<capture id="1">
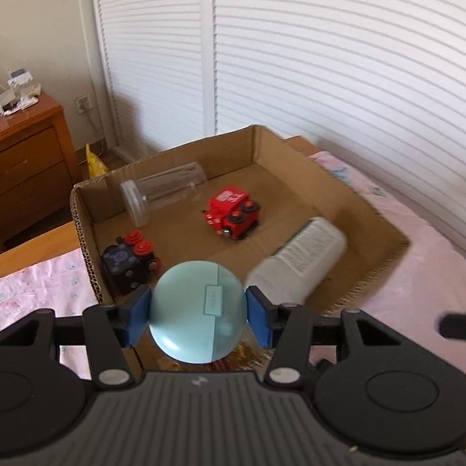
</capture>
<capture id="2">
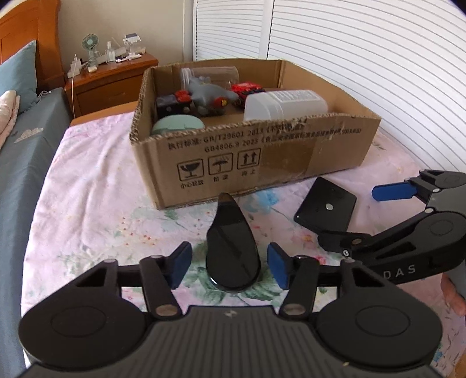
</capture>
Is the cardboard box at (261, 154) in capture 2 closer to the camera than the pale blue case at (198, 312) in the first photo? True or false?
False
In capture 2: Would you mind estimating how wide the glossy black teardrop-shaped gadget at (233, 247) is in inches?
About 1.4 in
